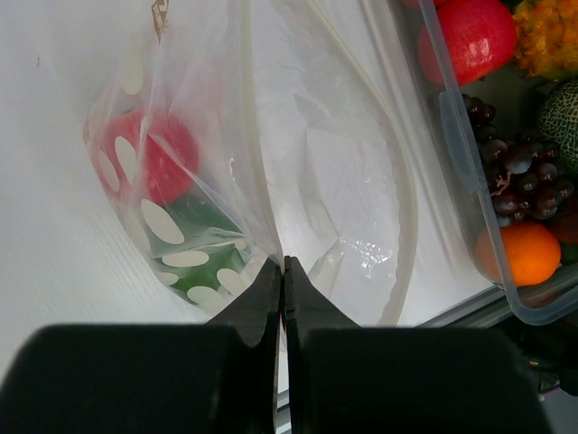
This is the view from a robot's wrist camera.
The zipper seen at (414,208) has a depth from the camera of 394 mm.
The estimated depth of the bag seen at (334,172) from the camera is 365 mm.
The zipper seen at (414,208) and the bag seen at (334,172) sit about 104 mm from each other.
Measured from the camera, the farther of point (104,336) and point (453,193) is point (453,193).
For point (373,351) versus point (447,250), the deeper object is point (447,250).
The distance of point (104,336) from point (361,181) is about 357 mm.
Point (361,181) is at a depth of 374 mm.
